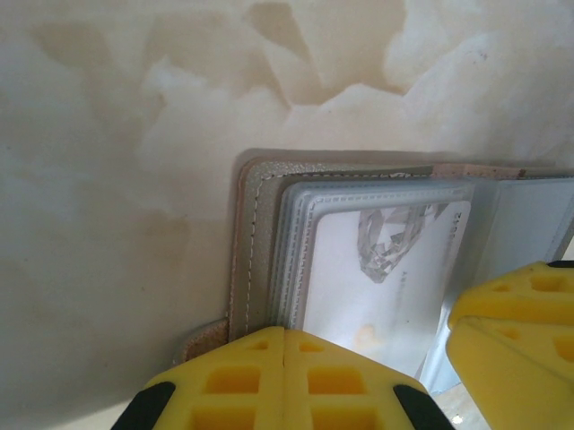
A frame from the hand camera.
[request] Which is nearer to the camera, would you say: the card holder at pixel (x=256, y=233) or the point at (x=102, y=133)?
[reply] The point at (x=102, y=133)
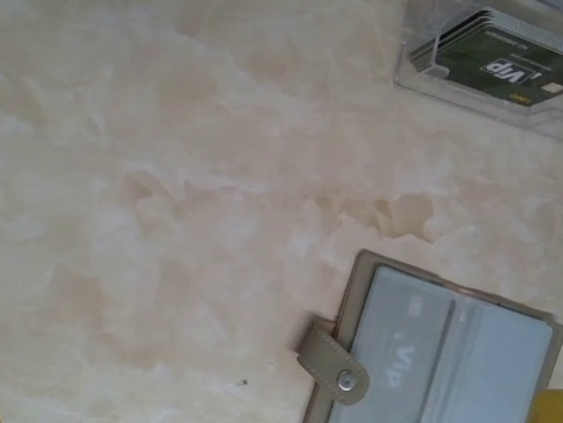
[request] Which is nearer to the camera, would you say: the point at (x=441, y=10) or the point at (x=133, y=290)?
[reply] The point at (x=133, y=290)
